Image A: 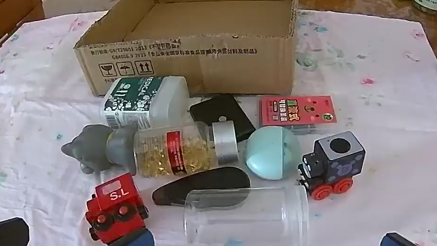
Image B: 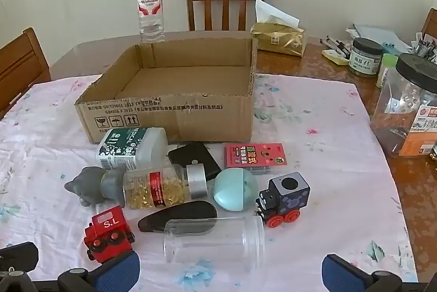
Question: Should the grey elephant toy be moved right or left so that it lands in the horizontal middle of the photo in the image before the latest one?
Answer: right

